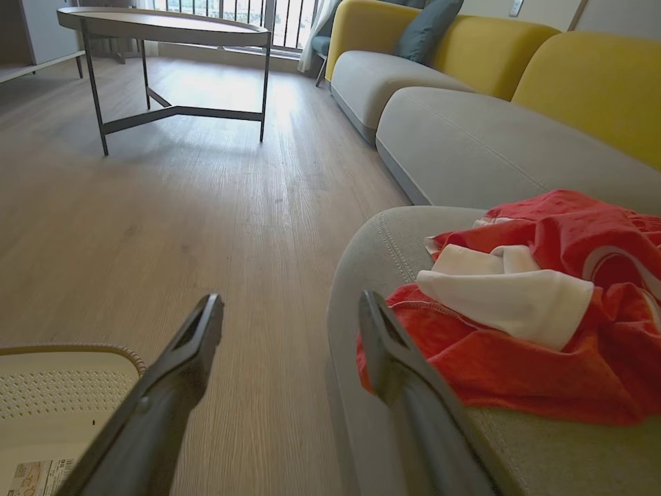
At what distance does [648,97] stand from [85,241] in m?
1.700

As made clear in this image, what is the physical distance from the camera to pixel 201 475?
0.476 m

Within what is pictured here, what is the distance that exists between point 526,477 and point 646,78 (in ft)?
4.636

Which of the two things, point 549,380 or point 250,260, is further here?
point 250,260

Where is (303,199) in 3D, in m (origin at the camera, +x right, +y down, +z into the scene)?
(-0.099, -0.173, 1.219)

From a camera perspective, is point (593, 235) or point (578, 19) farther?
point (578, 19)

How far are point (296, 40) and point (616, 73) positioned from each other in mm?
2935

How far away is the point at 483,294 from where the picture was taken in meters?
0.276

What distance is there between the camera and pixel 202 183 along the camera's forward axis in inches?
46.57

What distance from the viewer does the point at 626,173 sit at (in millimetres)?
813

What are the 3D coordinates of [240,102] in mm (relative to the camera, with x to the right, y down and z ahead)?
(-546, -882, 2015)

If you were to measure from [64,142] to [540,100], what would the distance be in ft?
6.456

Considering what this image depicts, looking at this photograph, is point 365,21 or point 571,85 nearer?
point 571,85

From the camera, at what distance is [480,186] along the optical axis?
2.983 ft

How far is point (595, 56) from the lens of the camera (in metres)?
1.306

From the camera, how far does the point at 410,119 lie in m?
1.328

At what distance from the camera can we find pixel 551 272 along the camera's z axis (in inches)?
10.21

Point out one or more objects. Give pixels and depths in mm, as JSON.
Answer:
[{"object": "metal-legged side table", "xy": [171, 28], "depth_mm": 1015}, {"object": "clothing", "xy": [556, 303], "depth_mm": 249}]
